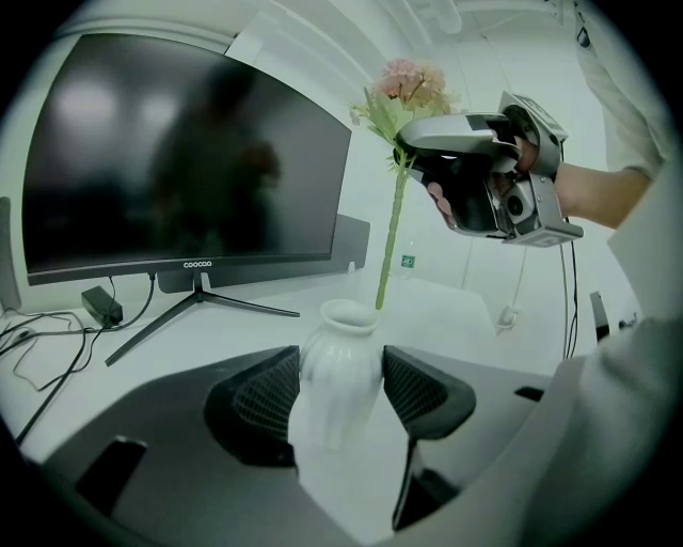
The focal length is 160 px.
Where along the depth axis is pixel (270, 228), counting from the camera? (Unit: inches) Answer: about 11 in
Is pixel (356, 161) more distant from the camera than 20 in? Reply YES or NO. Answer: YES
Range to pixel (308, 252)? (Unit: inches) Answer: about 15 in
